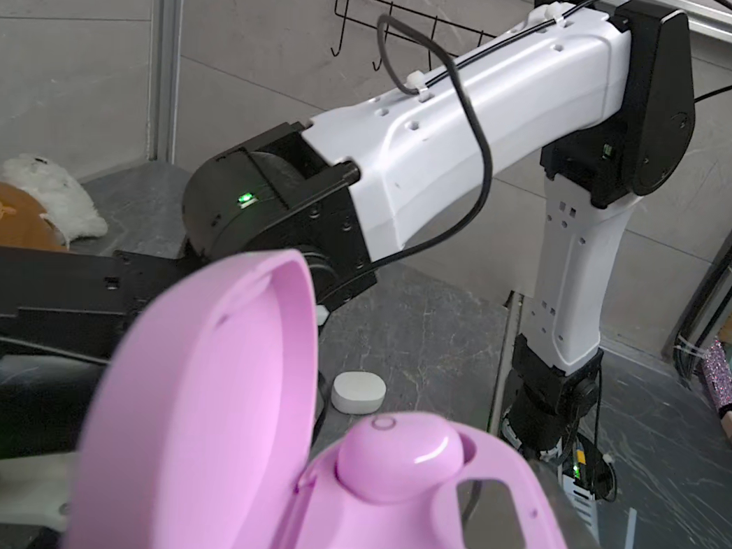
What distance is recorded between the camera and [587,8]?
251 mm

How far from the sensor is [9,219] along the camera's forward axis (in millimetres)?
553

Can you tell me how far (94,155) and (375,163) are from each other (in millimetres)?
810

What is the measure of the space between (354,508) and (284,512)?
1.3 centimetres

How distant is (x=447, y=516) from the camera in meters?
0.069

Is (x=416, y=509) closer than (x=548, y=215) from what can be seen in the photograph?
Yes

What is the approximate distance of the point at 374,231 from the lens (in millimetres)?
216

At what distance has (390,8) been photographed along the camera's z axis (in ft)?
2.325

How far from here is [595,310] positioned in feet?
1.370

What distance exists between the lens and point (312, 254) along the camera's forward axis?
0.199 m

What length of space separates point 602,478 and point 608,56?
0.468 m

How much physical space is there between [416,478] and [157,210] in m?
0.794

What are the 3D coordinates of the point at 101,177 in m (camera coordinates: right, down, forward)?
(-0.427, -0.153, 0.825)

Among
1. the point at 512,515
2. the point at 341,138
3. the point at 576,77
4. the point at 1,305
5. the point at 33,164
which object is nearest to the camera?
the point at 512,515

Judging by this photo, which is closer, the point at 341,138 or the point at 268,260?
the point at 268,260

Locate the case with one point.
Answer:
(203, 412)

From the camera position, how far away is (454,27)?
2.245 ft

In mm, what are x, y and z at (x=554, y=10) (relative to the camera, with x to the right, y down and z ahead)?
(110, -144, 250)
